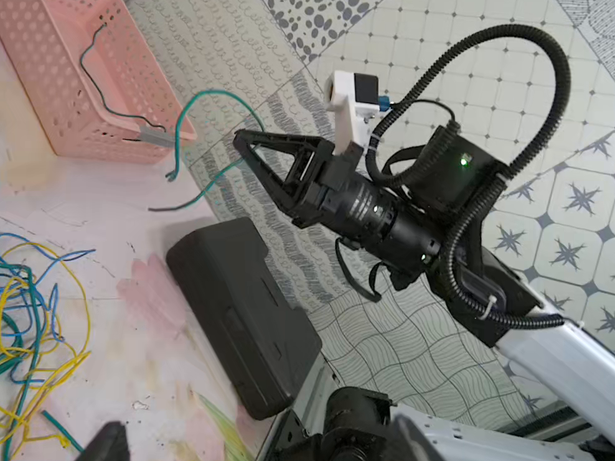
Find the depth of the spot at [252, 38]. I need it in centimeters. 74.1
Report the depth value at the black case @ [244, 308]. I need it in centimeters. 51.6
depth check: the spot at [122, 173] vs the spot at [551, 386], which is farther spot at [122, 173]
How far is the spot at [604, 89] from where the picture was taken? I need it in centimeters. 64.6
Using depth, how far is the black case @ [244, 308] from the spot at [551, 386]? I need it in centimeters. 31.4
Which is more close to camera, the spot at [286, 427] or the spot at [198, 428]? spot at [198, 428]
